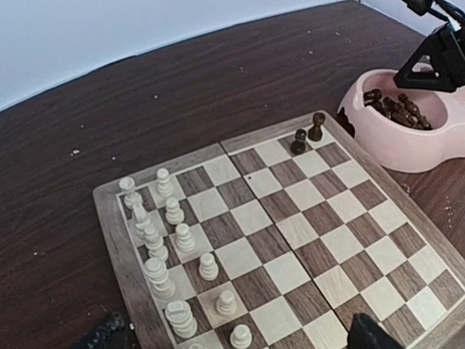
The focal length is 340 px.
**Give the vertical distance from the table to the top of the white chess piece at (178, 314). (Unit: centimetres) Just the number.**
7.8

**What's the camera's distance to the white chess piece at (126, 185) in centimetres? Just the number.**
28.8

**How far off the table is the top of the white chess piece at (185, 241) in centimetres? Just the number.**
4.2

